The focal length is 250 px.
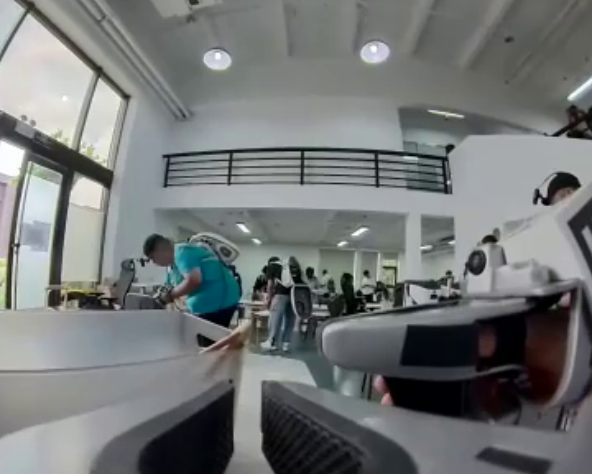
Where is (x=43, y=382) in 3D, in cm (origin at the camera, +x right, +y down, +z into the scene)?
(-20.6, 12.3, 11.8)

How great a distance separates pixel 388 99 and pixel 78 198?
21.710 feet

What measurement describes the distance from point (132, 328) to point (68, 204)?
4.013 metres

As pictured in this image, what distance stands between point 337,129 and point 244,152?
2.116m

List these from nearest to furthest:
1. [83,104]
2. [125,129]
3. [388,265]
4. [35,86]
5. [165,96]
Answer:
[35,86] < [83,104] < [125,129] < [165,96] < [388,265]

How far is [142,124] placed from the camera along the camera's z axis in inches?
168.59

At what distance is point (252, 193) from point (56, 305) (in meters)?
4.065

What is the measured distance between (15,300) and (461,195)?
7537 millimetres

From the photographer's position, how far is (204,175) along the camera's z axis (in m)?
5.212

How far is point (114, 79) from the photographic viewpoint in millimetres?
3543

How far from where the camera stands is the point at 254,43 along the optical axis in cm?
483.1

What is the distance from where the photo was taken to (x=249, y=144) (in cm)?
530.9

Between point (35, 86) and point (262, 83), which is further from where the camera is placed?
point (262, 83)

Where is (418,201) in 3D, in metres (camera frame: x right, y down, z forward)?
(2.517, -0.734, 5.026)

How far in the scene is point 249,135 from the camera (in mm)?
5342

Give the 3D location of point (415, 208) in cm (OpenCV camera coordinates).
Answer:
(243.9, -59.9, 502.3)

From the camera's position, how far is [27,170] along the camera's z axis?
2.037 metres

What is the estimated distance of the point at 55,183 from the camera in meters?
2.551

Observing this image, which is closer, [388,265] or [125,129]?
[125,129]

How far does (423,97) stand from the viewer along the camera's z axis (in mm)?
5402

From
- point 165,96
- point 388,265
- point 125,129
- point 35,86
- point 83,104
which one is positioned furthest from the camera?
point 388,265

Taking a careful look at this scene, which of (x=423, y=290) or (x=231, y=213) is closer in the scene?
(x=423, y=290)

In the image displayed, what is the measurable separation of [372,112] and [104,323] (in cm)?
624.8
